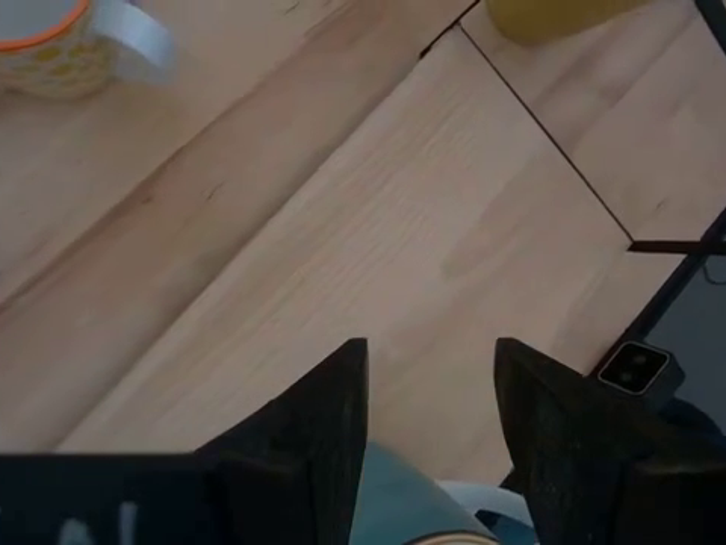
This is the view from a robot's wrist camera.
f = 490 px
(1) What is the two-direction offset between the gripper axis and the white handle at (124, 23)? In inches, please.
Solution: To center the white handle at (124, 23) on the tool axis, the gripper moves 4.7 inches left and 3.4 inches up.
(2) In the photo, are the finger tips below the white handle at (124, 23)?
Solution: Yes.
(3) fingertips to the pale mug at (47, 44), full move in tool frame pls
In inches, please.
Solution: The TCP reaches the pale mug at (47, 44) after a tool-frame translation of 5.6 inches left, 3.0 inches up and 4.1 inches forward.
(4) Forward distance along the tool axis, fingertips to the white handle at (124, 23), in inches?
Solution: For the fingertips to be even with the white handle at (124, 23), the arm must advance 4.9 inches.
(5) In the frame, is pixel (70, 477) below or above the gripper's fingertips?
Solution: Pixel (70, 477) appears below the gripper's fingertips in the frame.
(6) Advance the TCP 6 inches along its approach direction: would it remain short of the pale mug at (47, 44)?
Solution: No.
